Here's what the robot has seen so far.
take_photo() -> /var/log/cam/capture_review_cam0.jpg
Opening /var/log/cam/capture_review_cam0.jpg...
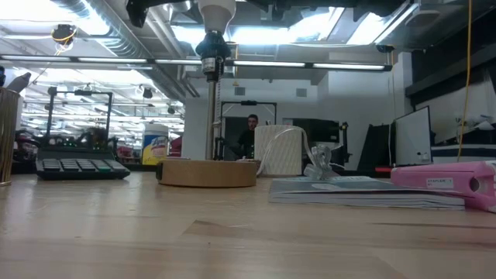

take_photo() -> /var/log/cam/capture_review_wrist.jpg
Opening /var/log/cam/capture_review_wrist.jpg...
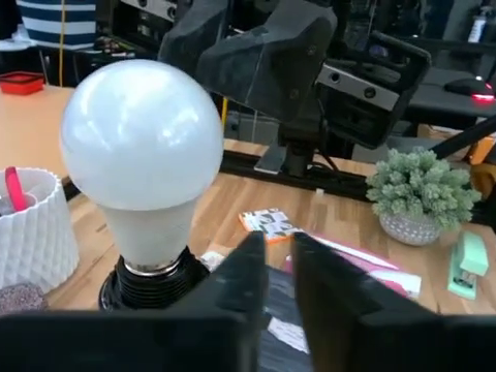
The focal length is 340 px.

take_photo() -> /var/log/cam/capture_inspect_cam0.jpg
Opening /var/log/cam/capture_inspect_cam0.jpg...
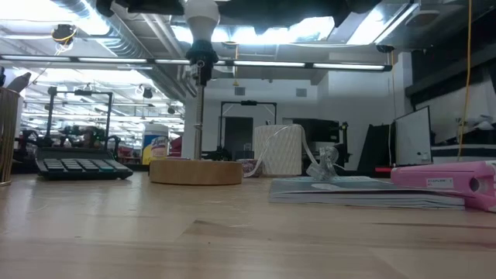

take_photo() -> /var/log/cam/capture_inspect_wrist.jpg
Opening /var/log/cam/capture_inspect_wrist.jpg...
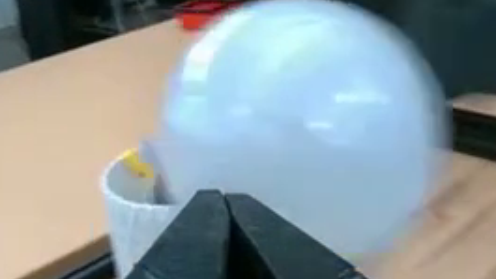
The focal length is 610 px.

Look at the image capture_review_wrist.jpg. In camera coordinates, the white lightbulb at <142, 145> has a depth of 11.3 centimetres.
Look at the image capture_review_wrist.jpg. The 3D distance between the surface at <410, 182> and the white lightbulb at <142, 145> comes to 46.0 centimetres.
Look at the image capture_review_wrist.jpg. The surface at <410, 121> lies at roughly 91.1 centimetres from the camera.
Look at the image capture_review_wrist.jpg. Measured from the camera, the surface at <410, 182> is 48.5 centimetres away.
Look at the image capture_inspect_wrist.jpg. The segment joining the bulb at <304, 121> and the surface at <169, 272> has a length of 5.8 centimetres.
